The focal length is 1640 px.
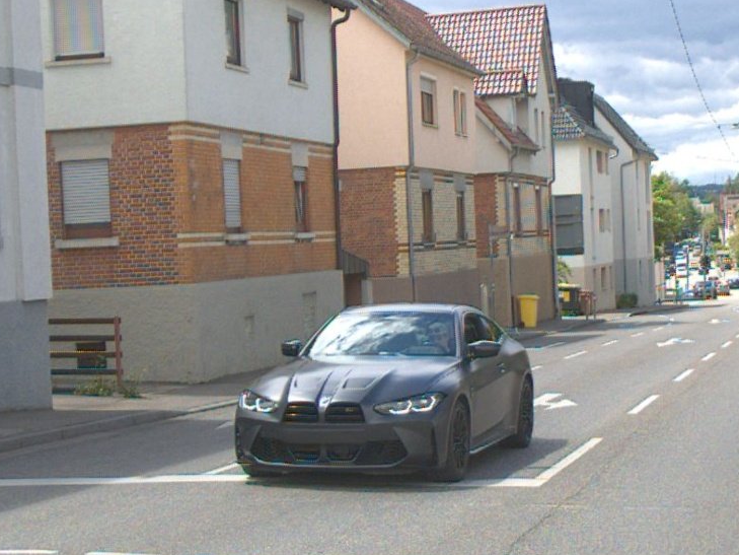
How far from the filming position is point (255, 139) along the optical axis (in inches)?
1250

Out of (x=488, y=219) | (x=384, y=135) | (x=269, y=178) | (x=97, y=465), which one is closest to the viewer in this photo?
(x=97, y=465)

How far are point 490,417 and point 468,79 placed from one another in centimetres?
3632

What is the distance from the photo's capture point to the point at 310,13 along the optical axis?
35.2 meters

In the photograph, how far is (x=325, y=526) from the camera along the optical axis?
35.9 feet

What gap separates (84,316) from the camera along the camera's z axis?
94.8 feet

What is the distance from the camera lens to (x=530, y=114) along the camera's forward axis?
59.8 metres

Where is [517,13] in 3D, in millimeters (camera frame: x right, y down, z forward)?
(5624, -9512, 61972)

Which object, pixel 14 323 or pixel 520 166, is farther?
pixel 520 166

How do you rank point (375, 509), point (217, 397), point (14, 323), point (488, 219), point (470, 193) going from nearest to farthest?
point (375, 509) → point (14, 323) → point (217, 397) → point (470, 193) → point (488, 219)

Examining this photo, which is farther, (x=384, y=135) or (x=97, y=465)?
(x=384, y=135)

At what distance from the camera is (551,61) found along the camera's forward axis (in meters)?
63.4

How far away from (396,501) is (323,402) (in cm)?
115

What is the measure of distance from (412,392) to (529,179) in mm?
47546

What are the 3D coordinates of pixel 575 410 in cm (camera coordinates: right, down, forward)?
(258, 159, 2048)

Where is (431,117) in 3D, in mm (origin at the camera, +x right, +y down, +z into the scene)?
(1748, -4301, 46171)

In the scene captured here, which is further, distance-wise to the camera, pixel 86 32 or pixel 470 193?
pixel 470 193

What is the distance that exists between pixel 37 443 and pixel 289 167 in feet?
51.8

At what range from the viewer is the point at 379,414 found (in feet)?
42.9

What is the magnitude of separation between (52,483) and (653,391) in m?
11.1

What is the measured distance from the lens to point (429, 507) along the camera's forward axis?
12.0 m

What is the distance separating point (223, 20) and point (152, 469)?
52.3 feet

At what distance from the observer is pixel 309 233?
114 feet
